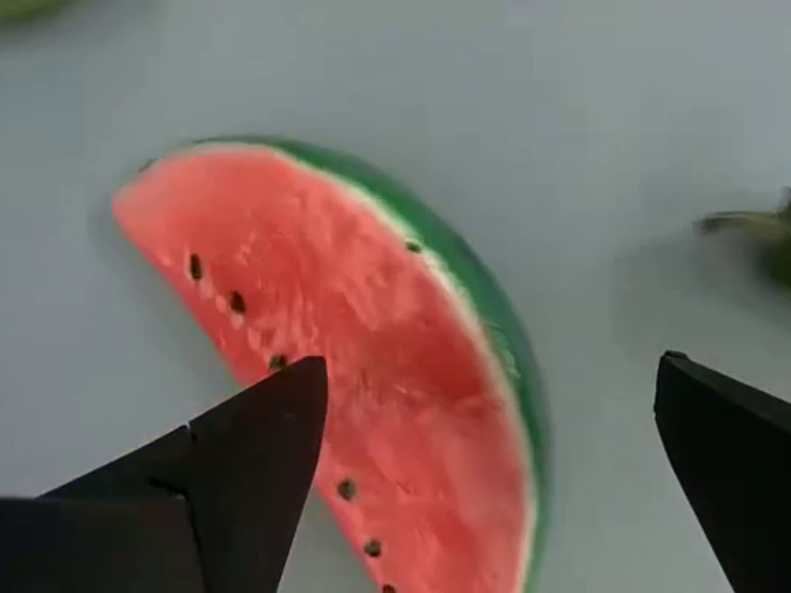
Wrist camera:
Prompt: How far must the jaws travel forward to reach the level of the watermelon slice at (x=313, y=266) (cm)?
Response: 1.3 centimetres

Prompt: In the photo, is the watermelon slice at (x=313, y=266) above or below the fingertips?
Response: Above

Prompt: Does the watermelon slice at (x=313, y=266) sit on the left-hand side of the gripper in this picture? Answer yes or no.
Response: Yes

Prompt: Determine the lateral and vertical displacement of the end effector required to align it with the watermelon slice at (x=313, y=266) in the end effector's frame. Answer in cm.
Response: 4.0 centimetres left; 2.1 centimetres up

